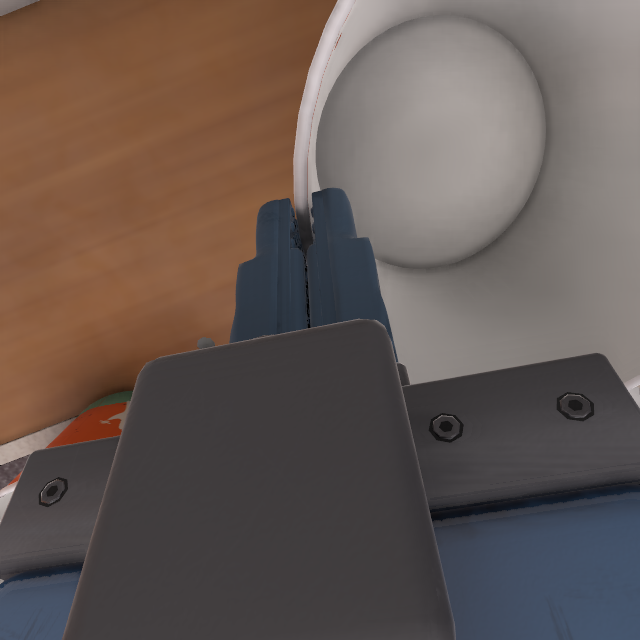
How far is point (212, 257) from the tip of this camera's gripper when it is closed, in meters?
0.251

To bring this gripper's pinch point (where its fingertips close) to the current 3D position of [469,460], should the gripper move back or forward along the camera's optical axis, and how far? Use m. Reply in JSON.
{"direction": "back", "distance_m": 0.091}

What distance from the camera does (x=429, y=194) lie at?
0.278m

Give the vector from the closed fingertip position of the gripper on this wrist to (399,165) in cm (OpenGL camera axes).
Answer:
(4.8, 5.8, -11.4)

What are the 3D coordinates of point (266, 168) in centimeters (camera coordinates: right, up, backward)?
(-4.1, 11.7, -37.0)

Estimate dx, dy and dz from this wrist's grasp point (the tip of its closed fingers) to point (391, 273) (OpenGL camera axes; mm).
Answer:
(44, -2, -121)

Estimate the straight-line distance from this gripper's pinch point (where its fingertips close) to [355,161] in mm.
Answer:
126

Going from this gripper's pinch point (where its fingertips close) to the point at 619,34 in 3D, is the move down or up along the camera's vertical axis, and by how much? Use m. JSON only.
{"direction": "up", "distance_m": 0.092}

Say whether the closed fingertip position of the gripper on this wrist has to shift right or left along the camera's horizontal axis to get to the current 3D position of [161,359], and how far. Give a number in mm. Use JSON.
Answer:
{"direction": "left", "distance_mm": 16}

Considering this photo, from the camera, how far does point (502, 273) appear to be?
0.883ft

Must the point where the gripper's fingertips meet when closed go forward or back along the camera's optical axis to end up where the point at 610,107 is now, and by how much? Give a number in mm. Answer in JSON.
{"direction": "forward", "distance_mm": 74}

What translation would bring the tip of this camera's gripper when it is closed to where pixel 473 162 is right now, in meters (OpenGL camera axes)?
(0.091, 0.061, -0.119)

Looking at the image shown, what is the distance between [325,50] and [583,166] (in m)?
0.185

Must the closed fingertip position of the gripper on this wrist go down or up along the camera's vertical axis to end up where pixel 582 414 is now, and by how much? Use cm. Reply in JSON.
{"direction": "down", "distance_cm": 4.1}

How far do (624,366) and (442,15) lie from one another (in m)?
0.190

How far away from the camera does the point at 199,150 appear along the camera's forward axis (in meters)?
0.360

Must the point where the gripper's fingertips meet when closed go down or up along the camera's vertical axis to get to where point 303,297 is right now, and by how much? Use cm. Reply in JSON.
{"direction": "down", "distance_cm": 2.3}

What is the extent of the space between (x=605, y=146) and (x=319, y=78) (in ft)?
0.588

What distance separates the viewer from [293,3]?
33.1 cm

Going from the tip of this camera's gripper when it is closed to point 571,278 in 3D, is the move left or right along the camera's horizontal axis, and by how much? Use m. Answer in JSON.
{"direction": "right", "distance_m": 0.128}
